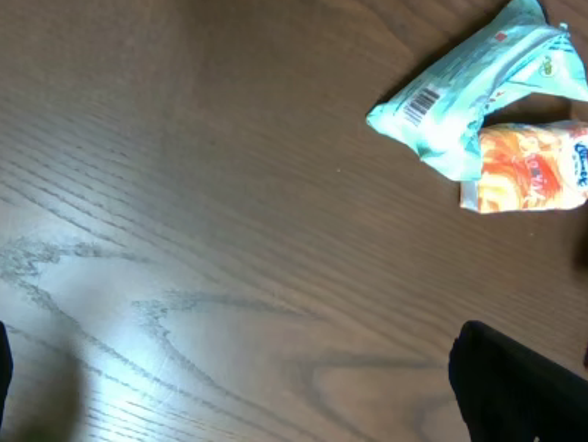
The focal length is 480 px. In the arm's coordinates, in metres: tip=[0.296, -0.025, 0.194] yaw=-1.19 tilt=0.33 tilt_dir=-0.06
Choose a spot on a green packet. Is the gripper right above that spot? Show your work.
Green packet: at (516, 60)
Going straight down, the gripper lands at: (179, 182)
Gap right in the picture ~ 0.183 m
Gap up in the picture ~ 0.074 m
Picture right, in the arm's axes = (cos(yaw), sin(yaw)) = (cos(-1.19), sin(-1.19)) = (0.372, -0.928)
Picture up, in the arm's axes = (-sin(yaw), cos(yaw)) = (0.928, 0.372)
Move = gap right * picture right + gap up * picture up = 0.183 * (0.372, -0.928) + 0.074 * (0.928, 0.372) = (0.137, -0.142) m
Goal = tip + move = (0.296, -0.025) + (0.137, -0.142) = (0.433, -0.167) m
Length of the move = sqrt(0.137**2 + (-0.142)**2) = 0.197 m
Lined up (within 0.02 m)? 0.197 >= 0.02, so no
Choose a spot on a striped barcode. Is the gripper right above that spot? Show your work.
Striped barcode: at (425, 97)
Going straight down, the gripper lands at: (179, 182)
Gap right in the picture ~ 0.142 m
Gap up in the picture ~ 0.054 m
Picture right, in the arm's axes = (cos(yaw), sin(yaw)) = (cos(-1.19), sin(-1.19)) = (0.372, -0.928)
Picture up, in the arm's axes = (-sin(yaw), cos(yaw)) = (0.928, 0.372)
Move = gap right * picture right + gap up * picture up = 0.142 * (0.372, -0.928) + 0.054 * (0.928, 0.372) = (0.103, -0.112) m
Goal = tip + move = (0.296, -0.025) + (0.103, -0.112) = (0.399, -0.137) m
Length of the move = sqrt(0.103**2 + (-0.112)**2) = 0.152 m
Lined up (within 0.02 m)? 0.152 >= 0.02, so no
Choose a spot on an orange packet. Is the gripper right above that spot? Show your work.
Orange packet: at (537, 162)
Going straight down, the gripper lands at: (179, 182)
Gap right in the picture ~ 0.217 m
Gap up in the picture ~ 0.017 m
Picture right, in the arm's axes = (cos(yaw), sin(yaw)) = (cos(-1.19), sin(-1.19)) = (0.372, -0.928)
Picture up, in the arm's axes = (-sin(yaw), cos(yaw)) = (0.928, 0.372)
Move = gap right * picture right + gap up * picture up = 0.217 * (0.372, -0.928) + 0.017 * (0.928, 0.372) = (0.097, -0.195) m
Goal = tip + move = (0.296, -0.025) + (0.097, -0.195) = (0.393, -0.220) m
Length of the move = sqrt(0.097**2 + (-0.195)**2) = 0.218 m
Lined up (within 0.02 m)? 0.218 >= 0.02, so no
